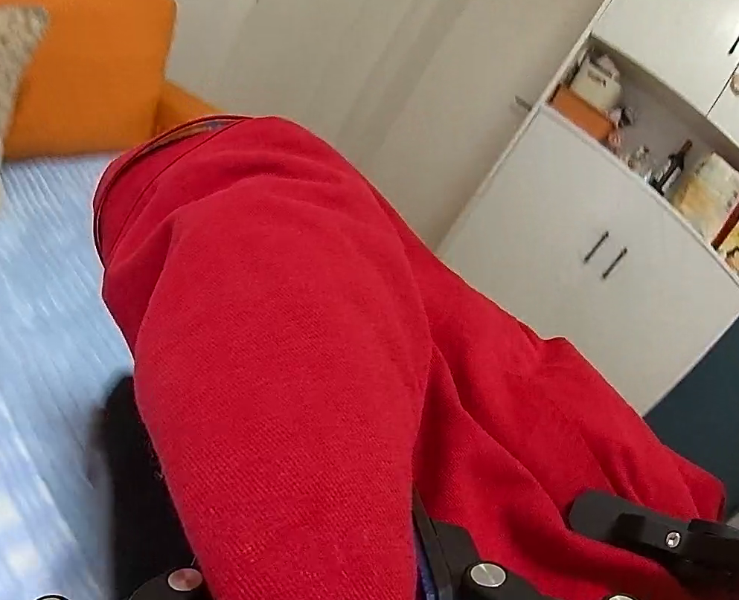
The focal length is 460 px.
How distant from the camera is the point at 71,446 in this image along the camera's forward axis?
1.086 feet

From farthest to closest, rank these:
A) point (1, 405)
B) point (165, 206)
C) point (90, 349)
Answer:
point (90, 349) → point (1, 405) → point (165, 206)

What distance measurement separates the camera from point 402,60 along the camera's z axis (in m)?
1.915

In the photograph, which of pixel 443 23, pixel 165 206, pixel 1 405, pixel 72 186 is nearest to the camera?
pixel 165 206

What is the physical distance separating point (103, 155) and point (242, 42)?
35.08 inches

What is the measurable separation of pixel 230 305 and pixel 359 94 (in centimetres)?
206.1

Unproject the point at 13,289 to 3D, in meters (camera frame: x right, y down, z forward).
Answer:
(-0.449, -0.034, 0.450)

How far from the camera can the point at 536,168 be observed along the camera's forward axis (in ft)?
4.830

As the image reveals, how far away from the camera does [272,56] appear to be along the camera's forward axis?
5.242ft

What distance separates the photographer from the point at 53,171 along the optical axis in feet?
2.303

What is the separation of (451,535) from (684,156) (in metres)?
1.868

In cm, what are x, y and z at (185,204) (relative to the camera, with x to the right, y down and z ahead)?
(-5.7, -3.2, 13.3)

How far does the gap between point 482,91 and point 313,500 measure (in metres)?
2.211

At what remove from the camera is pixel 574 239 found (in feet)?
4.773

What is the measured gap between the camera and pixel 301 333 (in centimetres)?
9.5

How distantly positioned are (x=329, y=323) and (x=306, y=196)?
58mm

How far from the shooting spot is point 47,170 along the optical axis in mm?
695

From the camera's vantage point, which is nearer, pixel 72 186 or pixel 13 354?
pixel 13 354

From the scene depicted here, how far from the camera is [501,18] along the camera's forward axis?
5.944 ft

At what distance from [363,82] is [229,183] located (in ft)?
6.513

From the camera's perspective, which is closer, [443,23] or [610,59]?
[610,59]

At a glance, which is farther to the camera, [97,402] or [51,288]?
[51,288]

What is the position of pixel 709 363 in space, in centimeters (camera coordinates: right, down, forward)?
(134.7, 17.8, 141.1)
